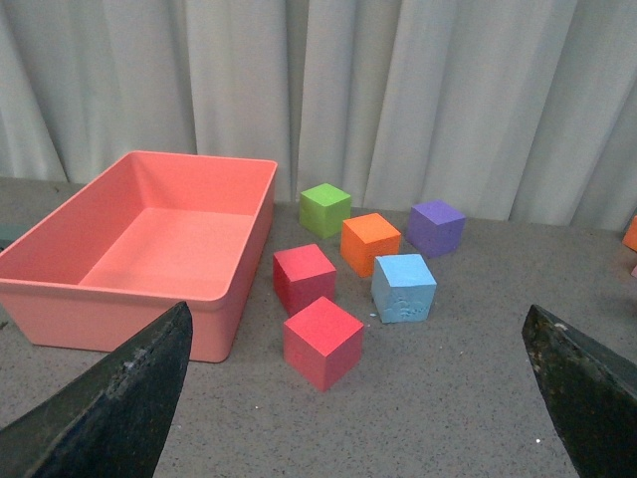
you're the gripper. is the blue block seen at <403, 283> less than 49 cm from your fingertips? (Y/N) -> Y
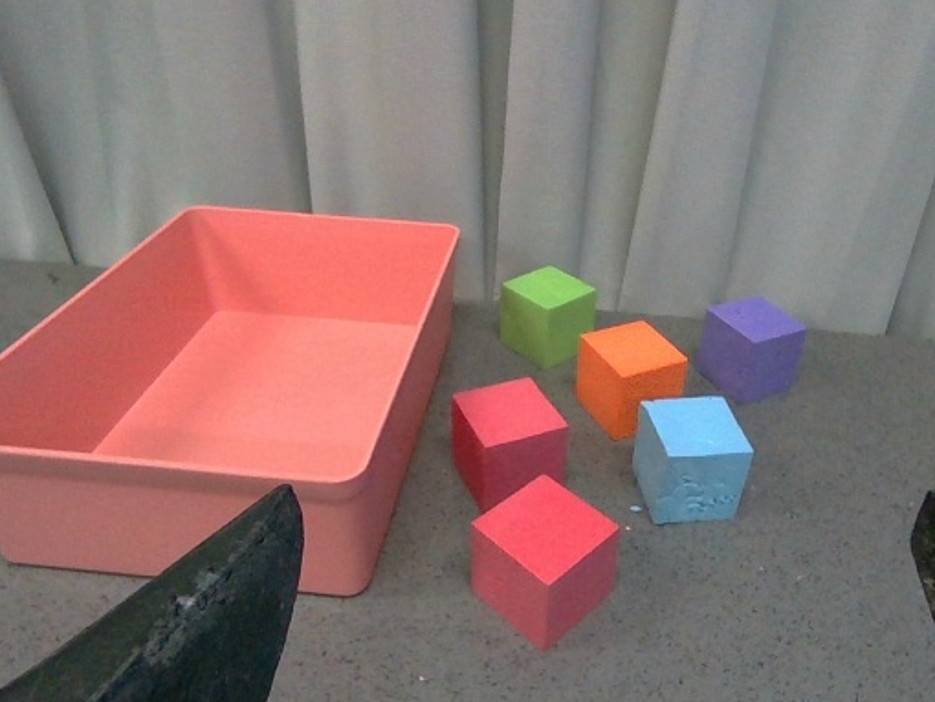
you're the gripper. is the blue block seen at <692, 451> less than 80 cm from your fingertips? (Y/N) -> Y
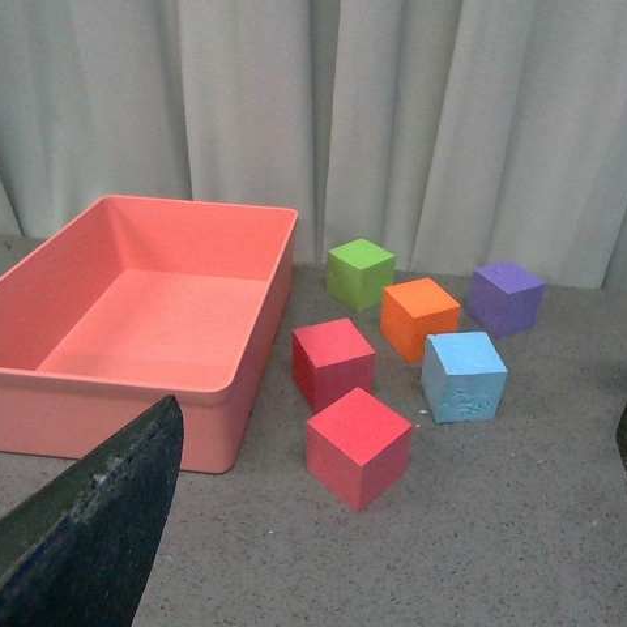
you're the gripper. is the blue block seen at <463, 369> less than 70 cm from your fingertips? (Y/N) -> Y
